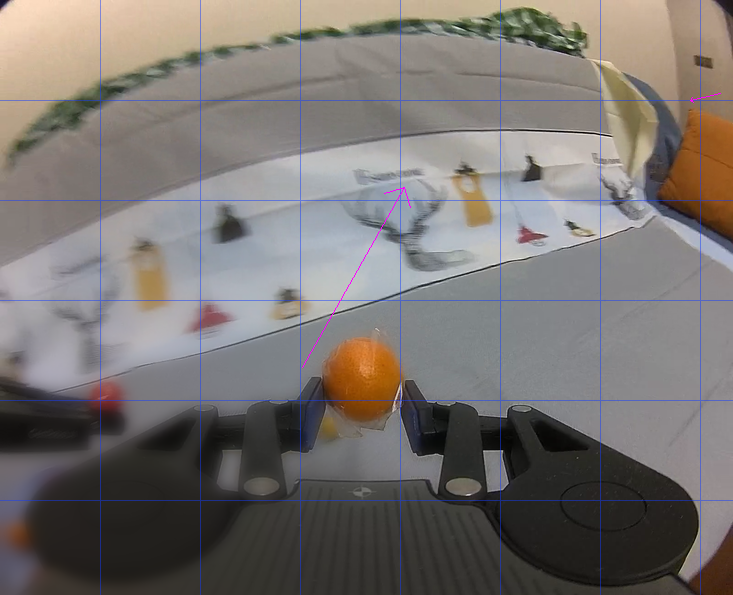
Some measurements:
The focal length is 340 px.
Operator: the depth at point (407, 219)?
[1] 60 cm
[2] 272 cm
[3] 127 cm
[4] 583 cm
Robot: 1
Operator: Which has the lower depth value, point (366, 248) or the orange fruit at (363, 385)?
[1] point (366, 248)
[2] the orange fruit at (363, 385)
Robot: 2
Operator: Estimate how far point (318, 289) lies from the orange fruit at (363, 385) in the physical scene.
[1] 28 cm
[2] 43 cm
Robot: 2
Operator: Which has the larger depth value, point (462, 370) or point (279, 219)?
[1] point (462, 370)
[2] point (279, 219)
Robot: 2
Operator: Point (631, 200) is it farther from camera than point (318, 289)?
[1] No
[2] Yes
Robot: 2
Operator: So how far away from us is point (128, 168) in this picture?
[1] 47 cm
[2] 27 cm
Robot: 1
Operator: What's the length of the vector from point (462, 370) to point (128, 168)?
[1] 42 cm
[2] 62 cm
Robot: 2
